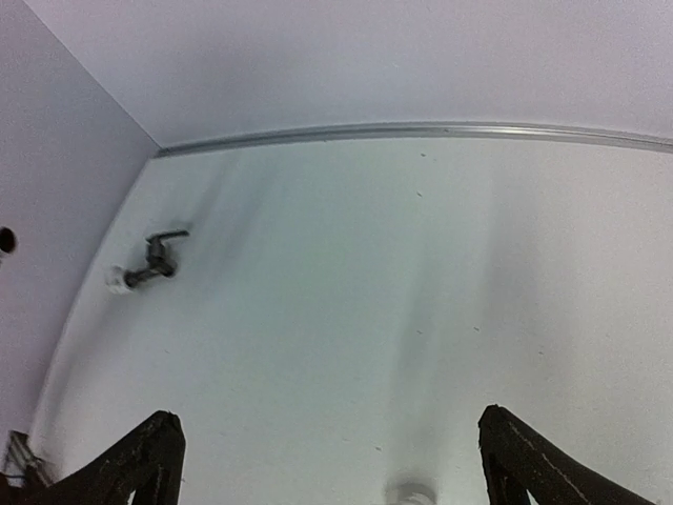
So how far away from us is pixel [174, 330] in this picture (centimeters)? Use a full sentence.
The camera sees pixel [174, 330] at a depth of 47.5 centimeters.

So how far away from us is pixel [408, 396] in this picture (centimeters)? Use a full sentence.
The camera sees pixel [408, 396] at a depth of 32.3 centimeters.

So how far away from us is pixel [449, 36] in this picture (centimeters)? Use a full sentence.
The camera sees pixel [449, 36] at a depth of 36.6 centimeters.

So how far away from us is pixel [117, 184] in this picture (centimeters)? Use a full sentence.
The camera sees pixel [117, 184] at a depth of 70.6 centimeters.

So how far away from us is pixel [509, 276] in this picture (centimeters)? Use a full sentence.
The camera sees pixel [509, 276] at a depth of 34.0 centimeters.

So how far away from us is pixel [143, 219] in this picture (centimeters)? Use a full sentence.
The camera sees pixel [143, 219] at a depth of 64.9 centimeters.

